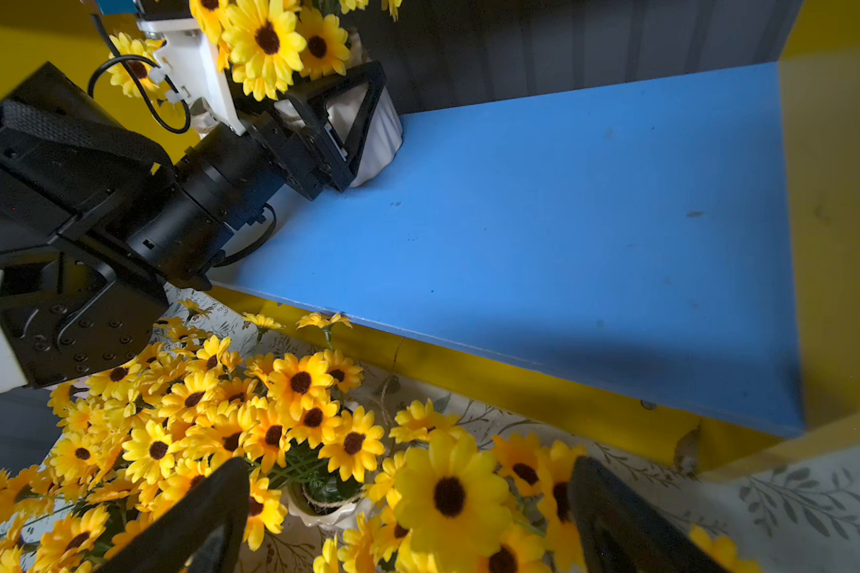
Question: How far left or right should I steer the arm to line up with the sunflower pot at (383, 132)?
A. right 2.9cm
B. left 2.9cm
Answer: B. left 2.9cm

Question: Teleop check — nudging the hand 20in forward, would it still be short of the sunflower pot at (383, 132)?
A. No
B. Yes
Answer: A. No

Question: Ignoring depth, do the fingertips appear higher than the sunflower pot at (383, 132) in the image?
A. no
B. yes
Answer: A. no

